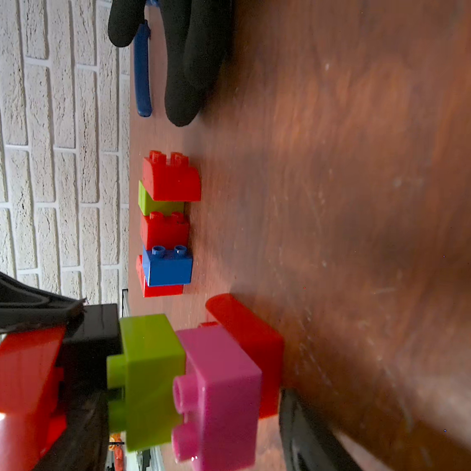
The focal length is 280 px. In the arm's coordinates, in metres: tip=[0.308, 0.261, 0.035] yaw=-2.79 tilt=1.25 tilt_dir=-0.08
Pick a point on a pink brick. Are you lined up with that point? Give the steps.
Pink brick: pixel (219, 400)
Spot straight below the gripper: (199, 407)
Offset right in the picture ~ 0.016 m
Offset up in the picture ~ 0.011 m
Picture right, in the arm's axes = (cos(yaw), sin(yaw)) = (cos(-2.79), sin(-2.79)) = (-0.939, -0.344)
Picture up, in the arm's axes = (-sin(yaw), cos(yaw)) = (0.344, -0.939)
Move = offset right * picture right + offset up * picture up = 0.016 * (-0.939, -0.344) + 0.011 * (0.344, -0.939) = (-0.011, -0.016) m
Target = tip + move = (0.308, 0.261) + (-0.011, -0.016) = (0.297, 0.245) m
Length of the move = sqrt((-0.011)**2 + (-0.016)**2) = 0.019 m
Lined up (within 0.02 m)? 0.019 < 0.02, so yes
